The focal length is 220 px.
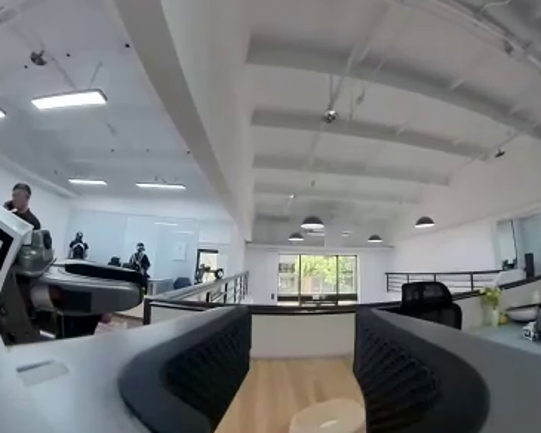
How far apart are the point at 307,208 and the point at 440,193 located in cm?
393.9

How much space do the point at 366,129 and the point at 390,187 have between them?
9.099 feet

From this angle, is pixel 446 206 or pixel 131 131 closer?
pixel 131 131

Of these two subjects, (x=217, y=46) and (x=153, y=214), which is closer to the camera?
(x=217, y=46)

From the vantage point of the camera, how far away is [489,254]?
383.3 centimetres

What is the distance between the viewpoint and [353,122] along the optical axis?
375.0 centimetres

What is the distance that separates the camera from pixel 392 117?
3.42m

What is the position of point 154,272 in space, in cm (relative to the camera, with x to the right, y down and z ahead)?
(-293.6, 141.1, 540.4)

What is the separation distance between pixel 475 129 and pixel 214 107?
15.731 feet

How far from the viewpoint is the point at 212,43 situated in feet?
4.36

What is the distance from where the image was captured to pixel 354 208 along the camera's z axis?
655.9cm

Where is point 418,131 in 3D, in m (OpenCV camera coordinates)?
(2.901, -1.684, 3.663)

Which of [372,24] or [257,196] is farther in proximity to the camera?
[257,196]

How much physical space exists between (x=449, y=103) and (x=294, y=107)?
246.7cm

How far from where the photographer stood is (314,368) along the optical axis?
3.229 feet

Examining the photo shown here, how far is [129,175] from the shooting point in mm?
5827

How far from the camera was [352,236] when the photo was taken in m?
6.21

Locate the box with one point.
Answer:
(328, 426)
